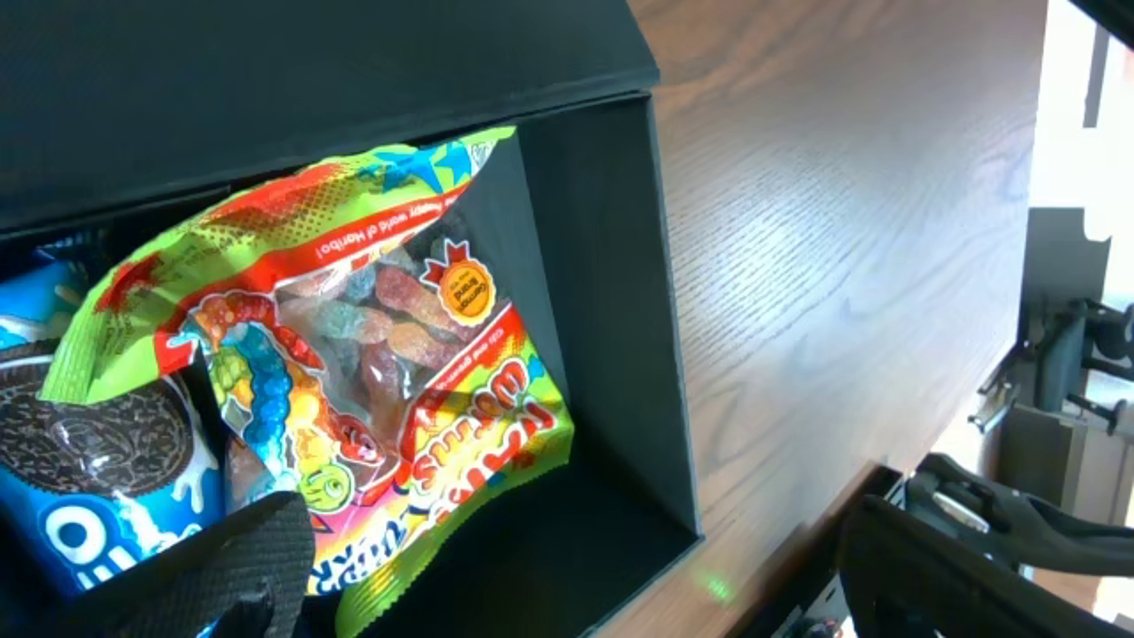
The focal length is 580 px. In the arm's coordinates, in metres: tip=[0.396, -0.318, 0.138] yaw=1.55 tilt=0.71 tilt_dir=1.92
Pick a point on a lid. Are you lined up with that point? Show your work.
Lid: pixel (170, 98)
Spot straight below the gripper: (347, 367)
Offset right in the image ≈ -0.041 m
Offset up in the image ≈ 0.070 m
Image right, in the arm's axes = (cos(yaw), sin(yaw)) = (cos(1.55), sin(1.55)) = (0.021, 1.000)
Image up, in the arm's axes = (-sin(yaw), cos(yaw)) = (-1.000, 0.021)
Move = offset right × image right + offset up × image up = -0.041 × (0.021, 1.000) + 0.070 × (-1.000, 0.021) = (-0.071, -0.040) m
Target = tip + move = (0.396, -0.318) + (-0.071, -0.040) = (0.325, -0.358) m
Length of the move = √((-0.071)² + (-0.040)²) = 0.081 m
Lined up (within 0.02 m)? 0.081 ≥ 0.02, so no
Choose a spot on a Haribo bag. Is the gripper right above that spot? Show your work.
Haribo bag: pixel (337, 302)
Spot straight below the gripper: (347, 367)
Offset right in the image ≈ 0.000 m
Offset up in the image ≈ 0.021 m
Image right, in the arm's axes = (cos(yaw), sin(yaw)) = (cos(1.55), sin(1.55)) = (0.021, 1.000)
Image up, in the arm's axes = (-sin(yaw), cos(yaw)) = (-1.000, 0.021)
Move = offset right × image right + offset up × image up = 0.000 × (0.021, 1.000) + 0.021 × (-1.000, 0.021) = (-0.021, 0.000) m
Target = tip + move = (0.396, -0.318) + (-0.021, 0.000) = (0.375, -0.318) m
Length of the move = √((-0.021)² + 0.000²) = 0.021 m
Lined up (within 0.02 m)? 0.021 ≥ 0.02, so no
